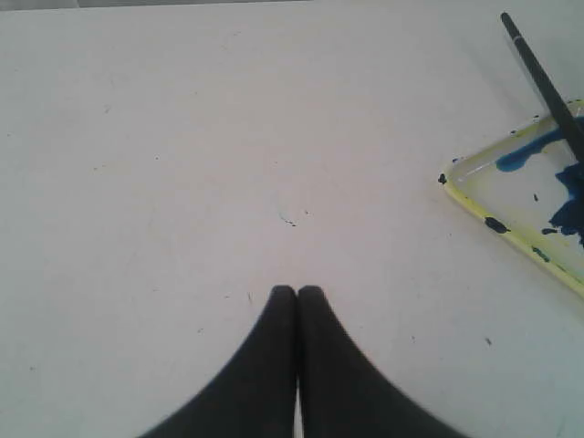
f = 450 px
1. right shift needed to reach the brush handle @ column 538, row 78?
Yes
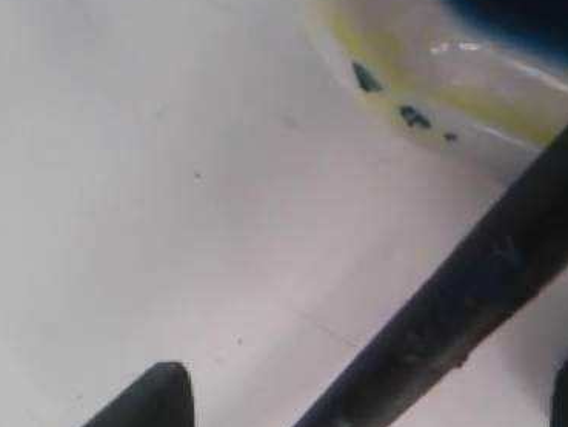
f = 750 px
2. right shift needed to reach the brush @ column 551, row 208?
Yes
